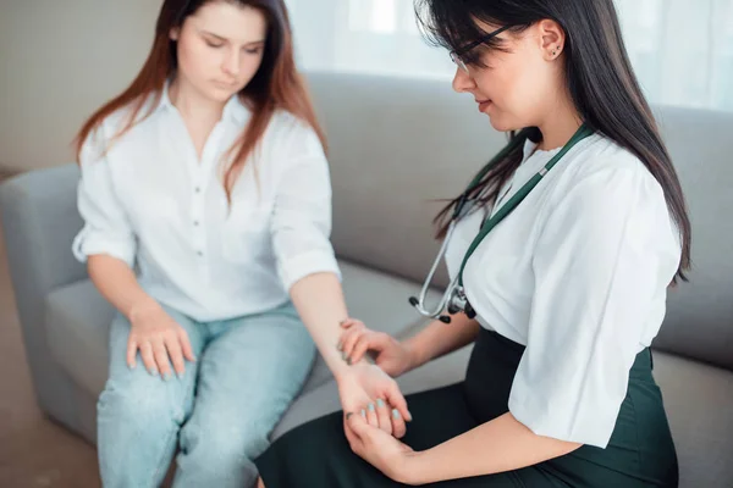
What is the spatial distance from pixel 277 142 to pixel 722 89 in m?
1.01

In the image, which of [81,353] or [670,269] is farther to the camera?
[81,353]

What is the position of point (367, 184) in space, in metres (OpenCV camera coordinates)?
(0.00, -0.15, 1.80)

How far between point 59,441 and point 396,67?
1.40 meters

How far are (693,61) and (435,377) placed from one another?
952 millimetres

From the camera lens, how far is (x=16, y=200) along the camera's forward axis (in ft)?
5.37

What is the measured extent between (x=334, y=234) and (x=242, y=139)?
55 centimetres

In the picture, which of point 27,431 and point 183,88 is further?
point 27,431

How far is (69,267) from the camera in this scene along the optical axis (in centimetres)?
173

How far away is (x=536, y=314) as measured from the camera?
32.3 inches

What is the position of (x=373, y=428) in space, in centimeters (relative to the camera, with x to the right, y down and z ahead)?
(1, 25, 99)

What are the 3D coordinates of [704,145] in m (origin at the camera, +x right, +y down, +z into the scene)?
(0.65, -0.19, 1.40)

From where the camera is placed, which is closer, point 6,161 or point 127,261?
point 127,261

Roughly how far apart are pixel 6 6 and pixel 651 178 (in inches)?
149

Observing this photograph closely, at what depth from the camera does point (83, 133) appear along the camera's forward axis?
4.75ft

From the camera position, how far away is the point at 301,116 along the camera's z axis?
4.77 feet

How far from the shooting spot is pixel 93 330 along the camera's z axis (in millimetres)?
1522

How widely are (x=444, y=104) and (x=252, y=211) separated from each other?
58 centimetres

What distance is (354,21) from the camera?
7.43ft

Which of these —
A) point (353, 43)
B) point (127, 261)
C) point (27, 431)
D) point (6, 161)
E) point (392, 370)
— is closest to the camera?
point (392, 370)

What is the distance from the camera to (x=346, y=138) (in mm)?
1849

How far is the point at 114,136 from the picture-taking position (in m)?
1.44

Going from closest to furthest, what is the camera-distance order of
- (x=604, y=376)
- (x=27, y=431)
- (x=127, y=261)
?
(x=604, y=376)
(x=127, y=261)
(x=27, y=431)
